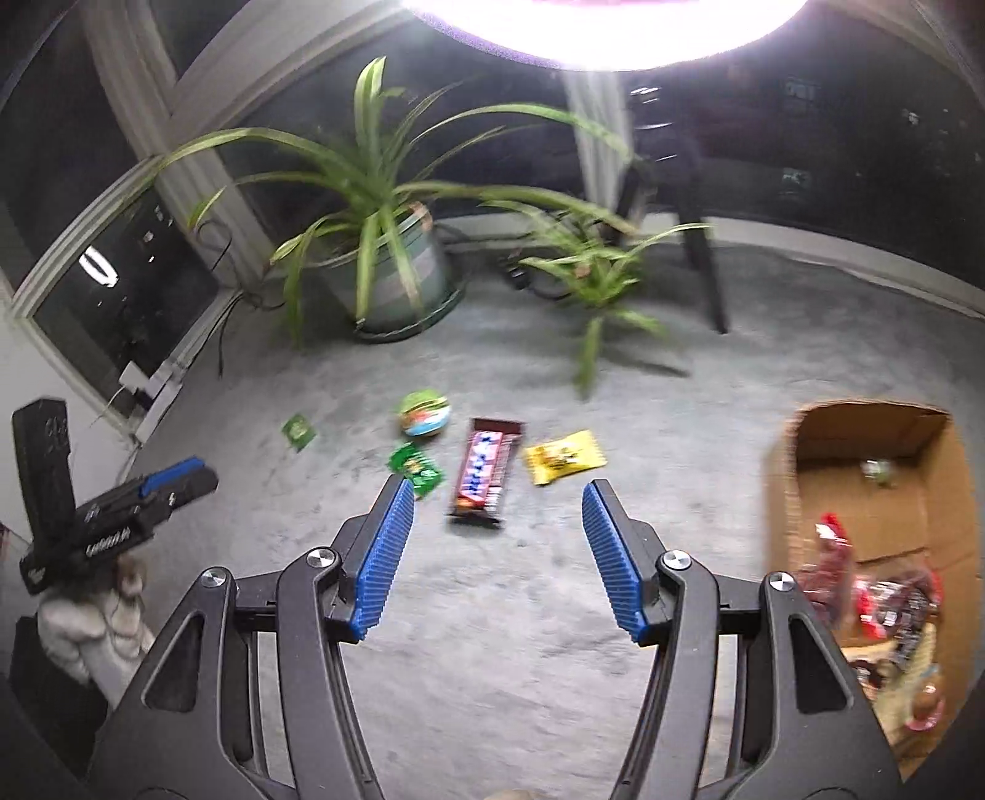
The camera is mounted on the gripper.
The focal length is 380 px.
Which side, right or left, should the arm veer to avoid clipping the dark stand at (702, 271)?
left
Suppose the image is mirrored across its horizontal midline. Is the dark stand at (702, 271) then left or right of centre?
right
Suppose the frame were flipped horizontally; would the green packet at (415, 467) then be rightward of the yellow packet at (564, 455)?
yes
